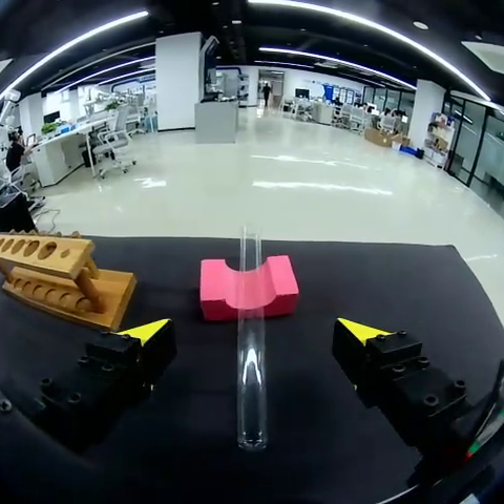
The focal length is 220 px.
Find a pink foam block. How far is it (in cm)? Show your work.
Pixel: (268, 288)
Endpoints: (200, 290), (297, 285)
Apparent span = √((297 - 200)² + (290 - 285)²) = 97 px
True span ≈ 7.9 cm
Distance from the camera = focal length · true span / apparent span = 220 · 7.9 / 97 = 17.9 cm
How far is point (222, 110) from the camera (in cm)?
315.1
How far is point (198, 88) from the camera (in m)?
3.827
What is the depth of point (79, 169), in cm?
270.9
